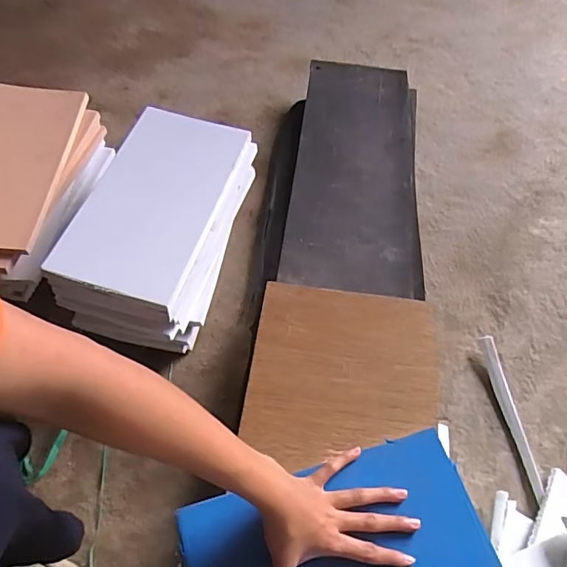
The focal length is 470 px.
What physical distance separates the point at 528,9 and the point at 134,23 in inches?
37.35

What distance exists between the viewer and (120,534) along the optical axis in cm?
53.6

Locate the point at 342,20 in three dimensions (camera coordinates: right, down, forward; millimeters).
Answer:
(140, -618, 1115)

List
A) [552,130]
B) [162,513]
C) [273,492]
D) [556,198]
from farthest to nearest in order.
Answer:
[552,130] > [556,198] > [162,513] > [273,492]

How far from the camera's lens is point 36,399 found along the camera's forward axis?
272 mm

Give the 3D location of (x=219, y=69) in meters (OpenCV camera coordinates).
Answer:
(-0.129, -0.432, 0.960)

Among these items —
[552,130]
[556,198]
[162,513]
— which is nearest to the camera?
[162,513]

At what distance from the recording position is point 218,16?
1.048 meters

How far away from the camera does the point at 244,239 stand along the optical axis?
0.751 m

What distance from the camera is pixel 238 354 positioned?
63.2 centimetres

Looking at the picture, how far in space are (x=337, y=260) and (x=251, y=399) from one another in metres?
0.237

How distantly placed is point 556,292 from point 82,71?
93.1cm

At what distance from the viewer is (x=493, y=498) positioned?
568mm

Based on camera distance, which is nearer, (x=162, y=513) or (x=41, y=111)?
(x=162, y=513)

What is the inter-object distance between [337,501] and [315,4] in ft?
3.559

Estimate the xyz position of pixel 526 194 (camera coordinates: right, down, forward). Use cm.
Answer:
(42.5, -15.6, 83.2)

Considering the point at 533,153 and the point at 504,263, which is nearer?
the point at 504,263

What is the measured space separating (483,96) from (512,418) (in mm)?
678

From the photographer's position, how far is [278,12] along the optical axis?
3.627 feet

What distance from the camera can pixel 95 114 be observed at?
2.338 ft

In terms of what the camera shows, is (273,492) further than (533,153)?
No

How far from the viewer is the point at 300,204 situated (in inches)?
28.07

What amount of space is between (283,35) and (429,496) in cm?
96.0
